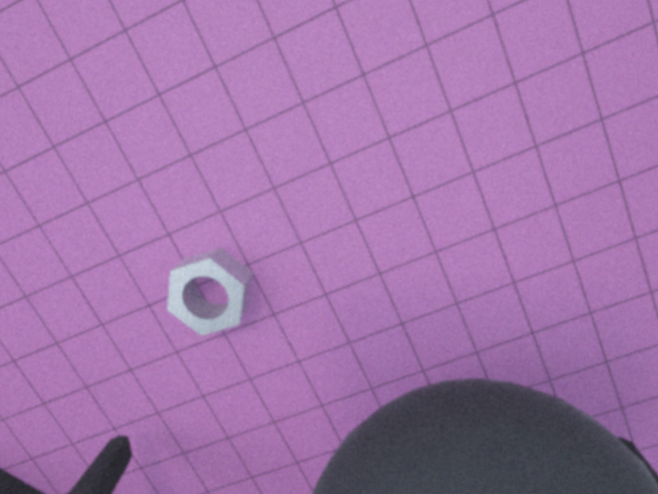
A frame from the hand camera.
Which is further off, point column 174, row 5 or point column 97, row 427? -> point column 97, row 427
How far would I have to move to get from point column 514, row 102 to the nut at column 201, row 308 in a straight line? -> 6.4 cm
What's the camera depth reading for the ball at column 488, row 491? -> 6.0 cm
